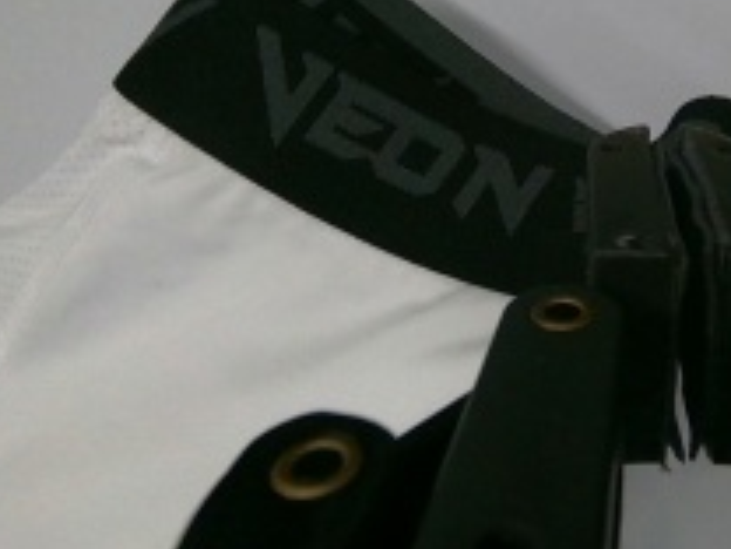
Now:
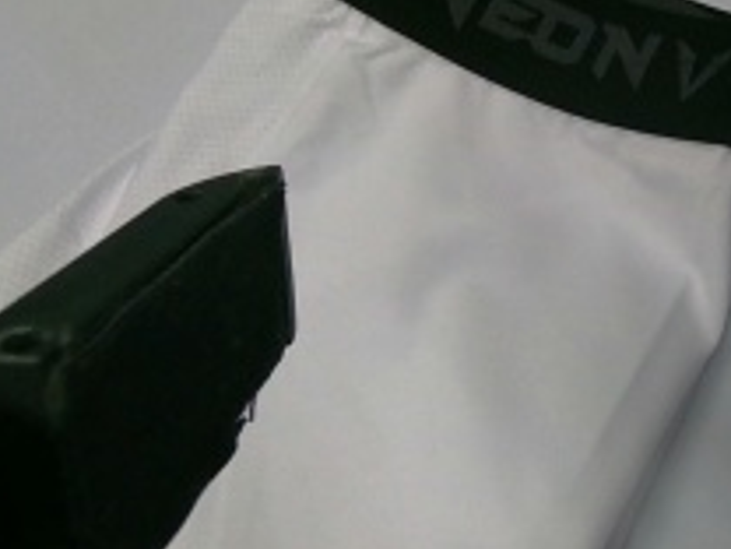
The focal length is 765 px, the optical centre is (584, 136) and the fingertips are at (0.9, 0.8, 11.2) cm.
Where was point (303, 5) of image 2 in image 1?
[99, 117]
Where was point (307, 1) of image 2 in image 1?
[104, 113]
